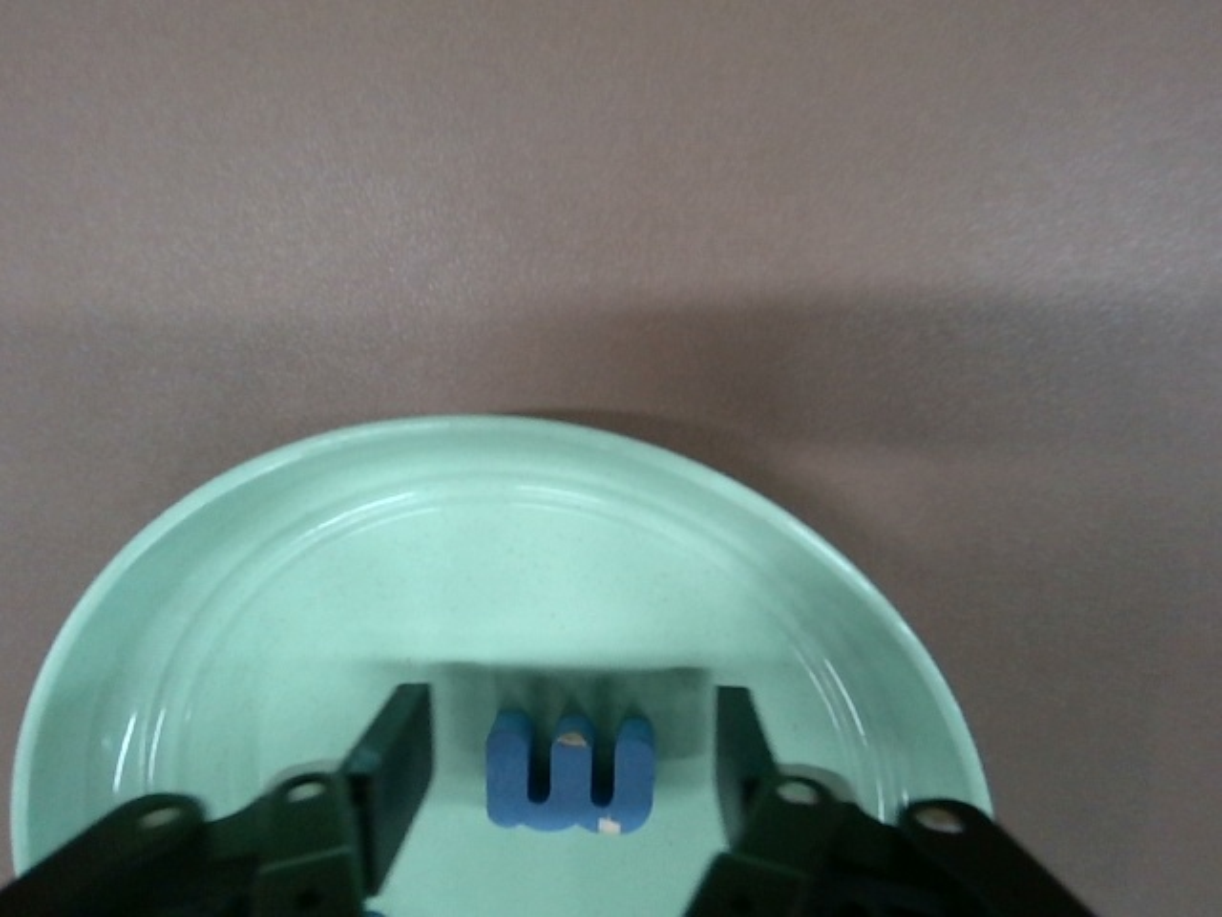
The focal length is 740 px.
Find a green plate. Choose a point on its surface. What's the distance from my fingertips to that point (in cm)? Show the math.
Where the fingertips would meet: at (570, 746), depth ≈ 16.4 cm
Green plate: at (287, 574), depth ≈ 15.9 cm
Forward = object depth − fingertip depth = 15.9 − 16.4 = -0.5 cm
Right of the fingertips ≈ -6.1 cm
Down from the fingertips ≈ -3.9 cm
Distance = √(forward² + right² + down²) = √((-0.5)² + (-6.1)² + (-3.9)²) = 7.3 cm
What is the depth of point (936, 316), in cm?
14.9
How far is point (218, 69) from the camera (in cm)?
14.5
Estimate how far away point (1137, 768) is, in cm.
16.7
